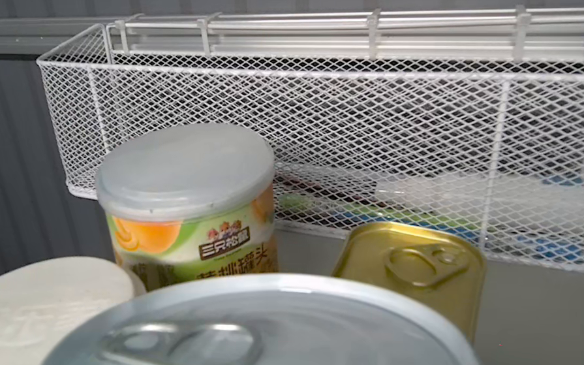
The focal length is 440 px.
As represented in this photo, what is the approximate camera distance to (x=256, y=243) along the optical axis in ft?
0.589

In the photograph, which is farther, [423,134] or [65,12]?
[65,12]

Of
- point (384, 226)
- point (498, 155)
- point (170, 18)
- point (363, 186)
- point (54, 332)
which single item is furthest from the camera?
point (170, 18)

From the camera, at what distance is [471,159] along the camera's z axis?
246 mm

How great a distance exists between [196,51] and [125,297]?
0.287m

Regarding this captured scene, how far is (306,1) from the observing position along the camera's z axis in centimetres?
35.8

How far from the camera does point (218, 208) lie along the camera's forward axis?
161 millimetres

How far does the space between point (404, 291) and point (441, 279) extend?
1.6 centimetres

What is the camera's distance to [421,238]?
0.646 ft

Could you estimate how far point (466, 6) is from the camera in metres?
0.325

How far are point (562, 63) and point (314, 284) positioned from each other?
0.912 ft

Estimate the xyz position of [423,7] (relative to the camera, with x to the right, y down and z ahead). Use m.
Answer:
(0.097, -0.124, 0.334)

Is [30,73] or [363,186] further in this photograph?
[30,73]

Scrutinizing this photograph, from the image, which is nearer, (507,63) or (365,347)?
(365,347)

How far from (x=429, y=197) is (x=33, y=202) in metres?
0.542

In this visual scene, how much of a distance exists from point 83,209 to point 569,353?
0.533m

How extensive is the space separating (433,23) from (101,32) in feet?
0.939

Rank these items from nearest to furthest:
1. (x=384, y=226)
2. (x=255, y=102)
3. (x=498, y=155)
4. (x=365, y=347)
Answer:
(x=365, y=347)
(x=384, y=226)
(x=498, y=155)
(x=255, y=102)

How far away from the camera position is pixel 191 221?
159 mm

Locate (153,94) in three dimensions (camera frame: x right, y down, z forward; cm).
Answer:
(-9.4, -5.6, 29.0)

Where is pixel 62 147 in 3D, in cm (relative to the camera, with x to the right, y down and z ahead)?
(-18.5, -2.6, 34.3)

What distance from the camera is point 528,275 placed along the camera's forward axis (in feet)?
0.811

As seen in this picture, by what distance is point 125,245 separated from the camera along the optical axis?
0.556 feet
